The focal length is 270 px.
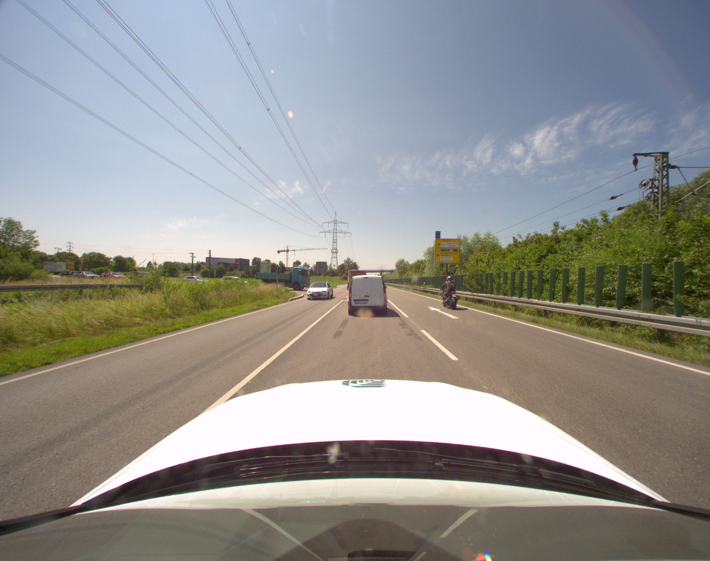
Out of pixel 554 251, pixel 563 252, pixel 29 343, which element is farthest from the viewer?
pixel 554 251

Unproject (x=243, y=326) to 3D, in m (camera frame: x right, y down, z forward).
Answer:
(-3.94, 1.60, 8.98)

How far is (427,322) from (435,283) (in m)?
18.0

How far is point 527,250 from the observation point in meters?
16.4

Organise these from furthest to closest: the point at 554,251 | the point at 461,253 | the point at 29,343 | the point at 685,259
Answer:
the point at 461,253 → the point at 554,251 → the point at 685,259 → the point at 29,343

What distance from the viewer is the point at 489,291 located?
15146 millimetres

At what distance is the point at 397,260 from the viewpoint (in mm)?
72828

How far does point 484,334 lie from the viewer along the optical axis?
737cm

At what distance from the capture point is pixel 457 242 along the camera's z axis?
2701 cm

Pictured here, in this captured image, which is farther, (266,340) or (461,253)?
(461,253)

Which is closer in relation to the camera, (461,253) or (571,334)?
(571,334)

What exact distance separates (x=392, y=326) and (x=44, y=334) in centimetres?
936

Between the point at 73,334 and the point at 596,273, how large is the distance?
15.2 metres

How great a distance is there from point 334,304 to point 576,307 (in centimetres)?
1236

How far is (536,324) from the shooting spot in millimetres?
8884

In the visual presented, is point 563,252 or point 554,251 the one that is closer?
point 563,252

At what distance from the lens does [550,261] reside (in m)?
14.1

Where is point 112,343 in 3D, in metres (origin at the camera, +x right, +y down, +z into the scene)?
(-6.11, 1.56, 6.56)

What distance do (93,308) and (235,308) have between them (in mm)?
6200

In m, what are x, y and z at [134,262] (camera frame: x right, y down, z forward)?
(-18.16, -1.30, 21.35)

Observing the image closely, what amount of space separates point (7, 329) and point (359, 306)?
31.9 ft

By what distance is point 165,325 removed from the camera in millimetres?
8609

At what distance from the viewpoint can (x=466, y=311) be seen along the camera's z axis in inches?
497
